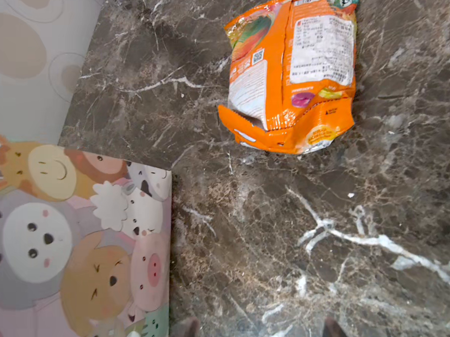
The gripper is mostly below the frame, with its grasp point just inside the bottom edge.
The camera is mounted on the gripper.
**Question:** What two moves in the plane at right angles to the fingers would put the TCP in line with the orange packet at pixel <292, 71>, in meters? Answer in a sentence.
**Answer:** The gripper is lined up with the orange packet at pixel <292, 71> once it moves 0.029 m right and 0.076 m up.

**Question:** From this vantage point, how far off is the orange packet at pixel <292, 71>, in meters? Answer in a sentence.
**Answer:** Seen from the camera, the orange packet at pixel <292, 71> lies at a depth of 0.195 m.

